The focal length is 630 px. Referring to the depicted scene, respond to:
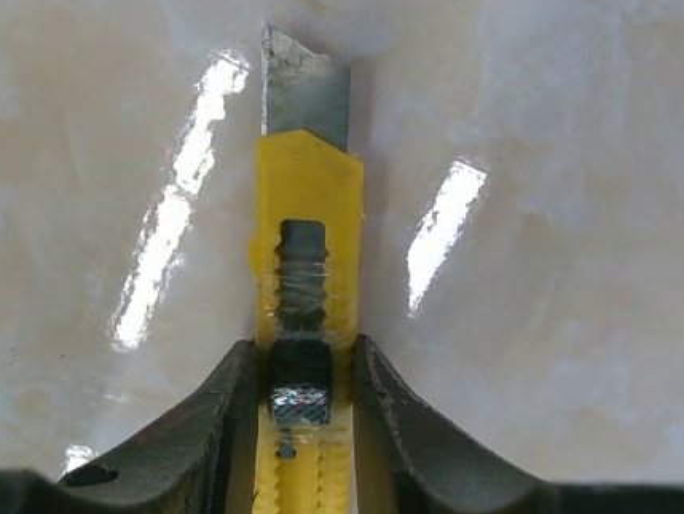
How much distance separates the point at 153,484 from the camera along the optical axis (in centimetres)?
6.9

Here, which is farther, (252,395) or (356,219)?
(356,219)

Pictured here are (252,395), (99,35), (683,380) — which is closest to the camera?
(252,395)

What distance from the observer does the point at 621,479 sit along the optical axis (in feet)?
0.56

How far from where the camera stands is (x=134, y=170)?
136mm

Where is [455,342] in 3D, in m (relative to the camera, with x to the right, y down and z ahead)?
(0.028, 0.021, 0.153)

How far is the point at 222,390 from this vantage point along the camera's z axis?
10.7cm

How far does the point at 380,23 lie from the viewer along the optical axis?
0.13 meters

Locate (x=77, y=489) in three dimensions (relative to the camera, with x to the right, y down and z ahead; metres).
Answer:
(-0.028, 0.025, 0.065)

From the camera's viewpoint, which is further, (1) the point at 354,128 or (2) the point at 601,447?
(2) the point at 601,447

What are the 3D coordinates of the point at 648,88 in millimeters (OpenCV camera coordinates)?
(65, -35, 134)

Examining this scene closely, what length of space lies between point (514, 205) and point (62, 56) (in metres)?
0.10

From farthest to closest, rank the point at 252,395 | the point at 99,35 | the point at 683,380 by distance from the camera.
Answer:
1. the point at 683,380
2. the point at 99,35
3. the point at 252,395

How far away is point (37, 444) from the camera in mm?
160

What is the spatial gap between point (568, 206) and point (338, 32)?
0.208ft

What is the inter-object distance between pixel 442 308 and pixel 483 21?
0.210ft

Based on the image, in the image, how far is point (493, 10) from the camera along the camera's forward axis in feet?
0.42

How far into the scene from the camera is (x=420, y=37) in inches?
5.06

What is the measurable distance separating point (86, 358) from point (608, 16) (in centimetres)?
14.0

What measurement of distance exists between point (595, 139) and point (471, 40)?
35mm

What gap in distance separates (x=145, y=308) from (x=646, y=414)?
0.425 feet

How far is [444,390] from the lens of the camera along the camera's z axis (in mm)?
158

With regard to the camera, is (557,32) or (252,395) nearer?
(252,395)
